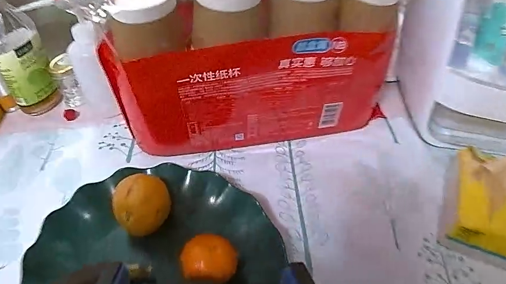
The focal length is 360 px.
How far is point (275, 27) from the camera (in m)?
0.267
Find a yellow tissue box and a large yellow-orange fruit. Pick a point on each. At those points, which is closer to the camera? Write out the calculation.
Yellow tissue box: at (499, 206), depth ~ 23.3 cm
Large yellow-orange fruit: at (140, 198), depth ~ 29.8 cm
Comparison: 23.3 < 29.8
Closer to the camera: yellow tissue box
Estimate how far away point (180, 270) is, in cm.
29.9
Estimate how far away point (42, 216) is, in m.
0.361
